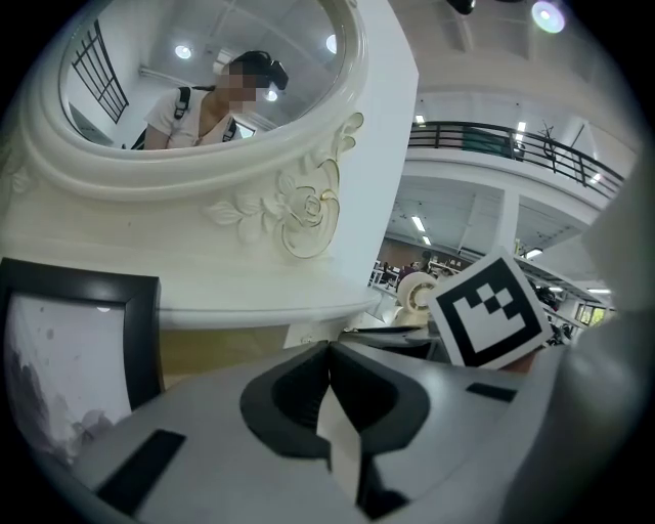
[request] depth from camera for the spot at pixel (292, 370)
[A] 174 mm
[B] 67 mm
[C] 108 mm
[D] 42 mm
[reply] B
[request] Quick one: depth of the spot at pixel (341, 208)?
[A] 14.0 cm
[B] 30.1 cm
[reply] B
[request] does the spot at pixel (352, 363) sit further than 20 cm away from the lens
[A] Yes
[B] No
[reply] B
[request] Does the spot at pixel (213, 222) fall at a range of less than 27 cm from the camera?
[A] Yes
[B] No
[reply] A
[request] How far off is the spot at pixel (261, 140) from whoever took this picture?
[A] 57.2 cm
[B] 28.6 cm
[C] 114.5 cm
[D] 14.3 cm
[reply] D
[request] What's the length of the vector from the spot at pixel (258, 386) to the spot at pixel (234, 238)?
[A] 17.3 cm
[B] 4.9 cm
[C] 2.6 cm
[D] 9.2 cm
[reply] A
